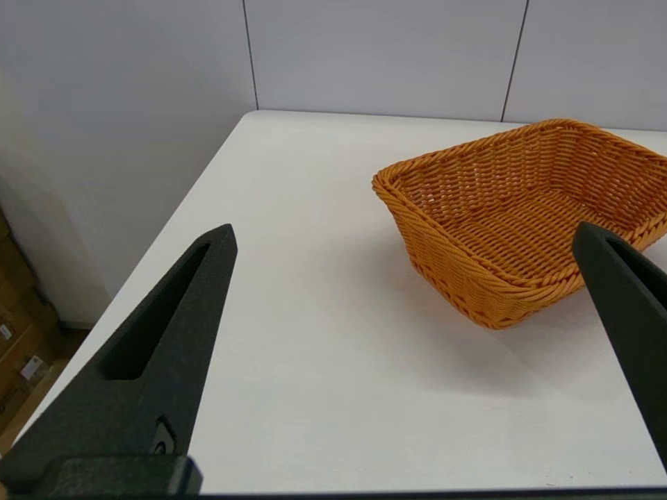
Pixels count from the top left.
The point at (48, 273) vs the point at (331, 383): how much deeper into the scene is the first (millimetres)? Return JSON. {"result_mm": 731}
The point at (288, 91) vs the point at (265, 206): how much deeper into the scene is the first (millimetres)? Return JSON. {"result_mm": 185}
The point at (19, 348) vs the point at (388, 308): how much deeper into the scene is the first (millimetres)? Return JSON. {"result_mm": 699}
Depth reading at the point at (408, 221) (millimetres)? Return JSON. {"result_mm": 363}
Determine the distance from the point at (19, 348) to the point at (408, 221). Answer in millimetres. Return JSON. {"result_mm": 1088}
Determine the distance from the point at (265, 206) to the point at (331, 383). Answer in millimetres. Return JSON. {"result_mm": 238}
